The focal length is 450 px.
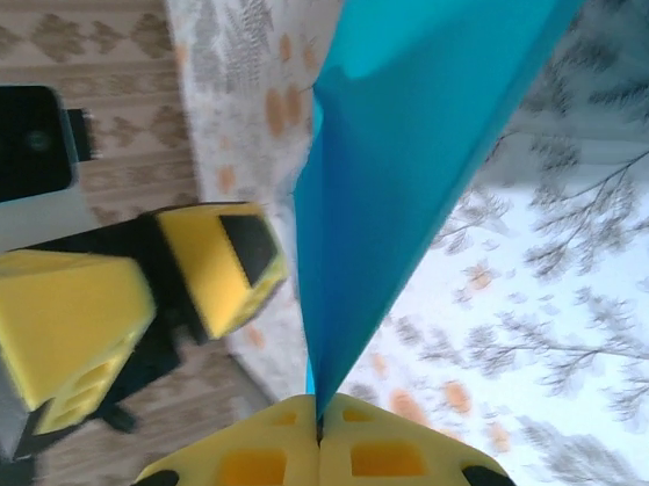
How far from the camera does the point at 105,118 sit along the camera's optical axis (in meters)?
0.689

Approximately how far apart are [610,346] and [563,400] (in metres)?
0.033

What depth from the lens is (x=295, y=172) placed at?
0.353 meters

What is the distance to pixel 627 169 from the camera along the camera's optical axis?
13.2cm

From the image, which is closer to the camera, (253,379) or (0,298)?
(0,298)

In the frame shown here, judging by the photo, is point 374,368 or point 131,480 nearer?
point 374,368

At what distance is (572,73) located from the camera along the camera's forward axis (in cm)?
14.1

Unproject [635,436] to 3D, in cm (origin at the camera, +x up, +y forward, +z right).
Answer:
(-6.3, 14.8, 10.1)

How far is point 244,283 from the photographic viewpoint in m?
0.161

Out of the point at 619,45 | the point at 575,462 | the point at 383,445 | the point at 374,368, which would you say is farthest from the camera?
the point at 374,368

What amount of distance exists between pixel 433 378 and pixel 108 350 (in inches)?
7.14

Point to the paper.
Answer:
(426, 116)

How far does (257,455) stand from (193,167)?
0.732 m

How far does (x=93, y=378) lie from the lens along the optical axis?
12.0cm

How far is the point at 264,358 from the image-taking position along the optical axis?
1.889ft

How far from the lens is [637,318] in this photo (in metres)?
0.139

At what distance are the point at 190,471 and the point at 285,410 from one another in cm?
2.3

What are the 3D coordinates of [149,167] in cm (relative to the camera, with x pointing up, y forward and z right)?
(12.2, 72.2, -28.3)
